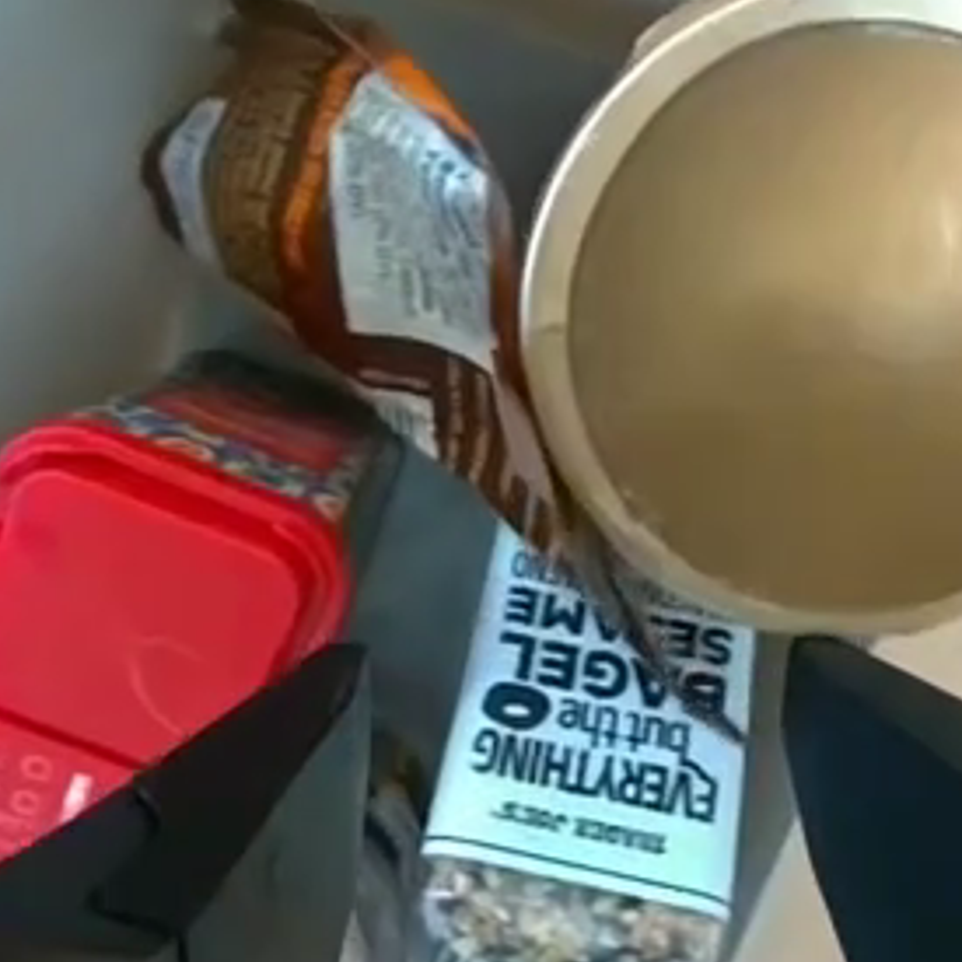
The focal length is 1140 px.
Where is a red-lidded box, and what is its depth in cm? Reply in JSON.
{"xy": [155, 582], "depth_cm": 14.3}
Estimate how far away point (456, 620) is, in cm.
22.4
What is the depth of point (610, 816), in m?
0.153
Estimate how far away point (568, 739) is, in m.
0.158
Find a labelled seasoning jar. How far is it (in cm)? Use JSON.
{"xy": [582, 841], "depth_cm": 15.1}
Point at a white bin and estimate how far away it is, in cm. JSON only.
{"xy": [68, 302], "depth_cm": 17.4}
